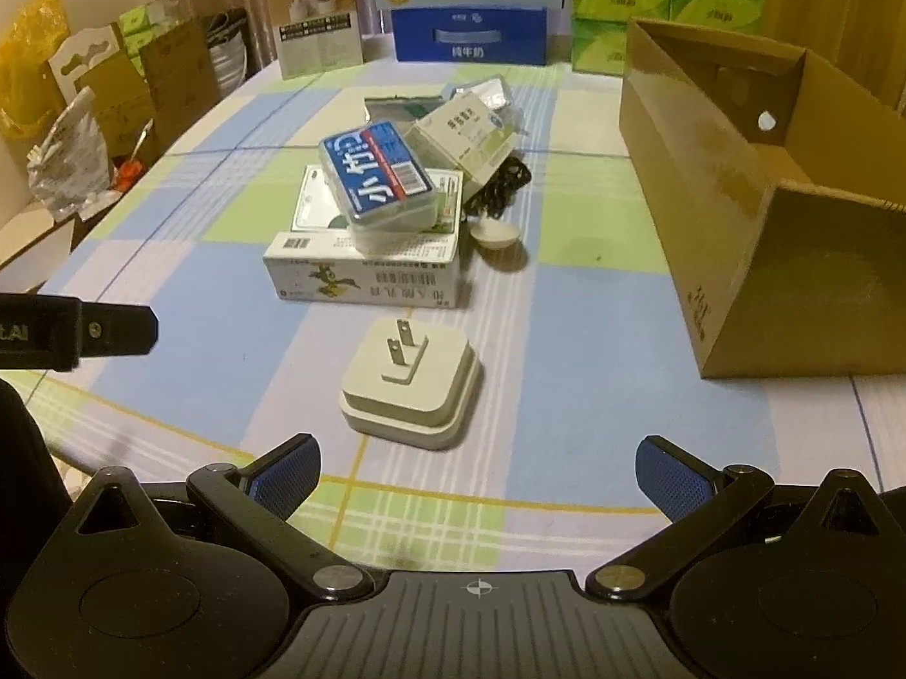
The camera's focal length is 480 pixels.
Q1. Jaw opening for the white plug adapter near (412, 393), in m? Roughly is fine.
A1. 0.06 m

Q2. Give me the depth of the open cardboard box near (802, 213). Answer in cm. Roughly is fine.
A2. 17 cm

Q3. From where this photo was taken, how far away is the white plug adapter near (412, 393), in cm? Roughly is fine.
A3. 22 cm

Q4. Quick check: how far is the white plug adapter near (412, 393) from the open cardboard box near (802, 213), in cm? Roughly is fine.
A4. 20 cm

